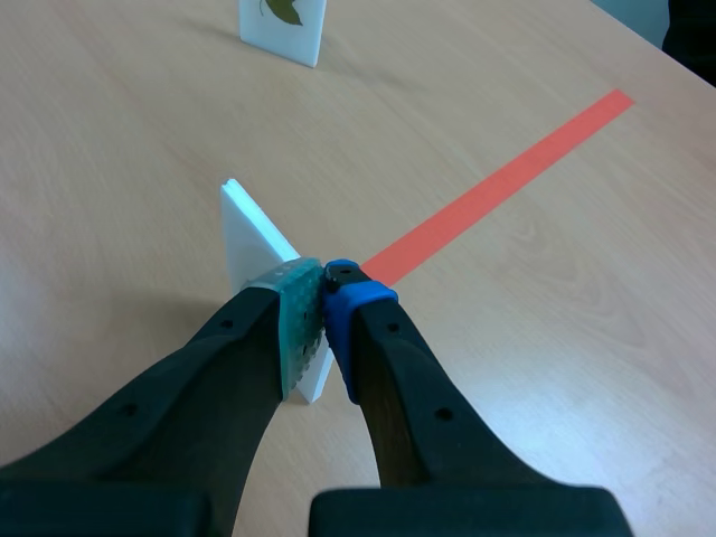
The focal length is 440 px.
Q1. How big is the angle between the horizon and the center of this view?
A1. 62°

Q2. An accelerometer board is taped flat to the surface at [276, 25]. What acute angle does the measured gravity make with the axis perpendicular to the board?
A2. 87°

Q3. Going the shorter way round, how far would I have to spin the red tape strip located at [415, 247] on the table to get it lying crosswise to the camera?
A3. 40°

